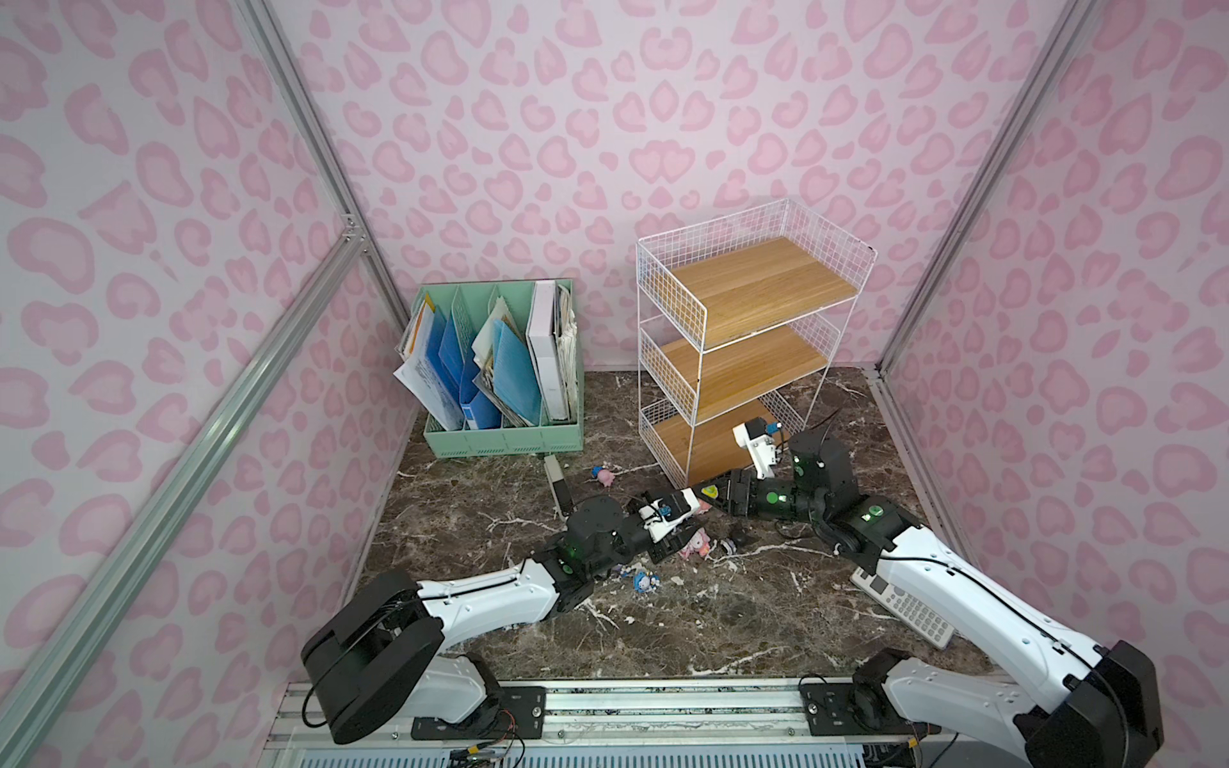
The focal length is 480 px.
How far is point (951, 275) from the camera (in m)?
1.021
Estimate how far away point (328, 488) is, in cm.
89.8
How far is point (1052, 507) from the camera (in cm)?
79.8
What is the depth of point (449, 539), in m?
0.946
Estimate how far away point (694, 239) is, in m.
0.791
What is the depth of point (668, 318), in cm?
74.3
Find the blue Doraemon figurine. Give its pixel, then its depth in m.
(643, 582), 0.860 m
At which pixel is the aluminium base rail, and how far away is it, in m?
(515, 711), 0.749 m
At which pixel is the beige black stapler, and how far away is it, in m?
(557, 480), 0.976 m
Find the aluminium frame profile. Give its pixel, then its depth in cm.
(232, 419), 63.4 cm
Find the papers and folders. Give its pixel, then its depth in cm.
(509, 376), 95.7 cm
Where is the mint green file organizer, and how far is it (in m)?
(516, 439), 1.031 m
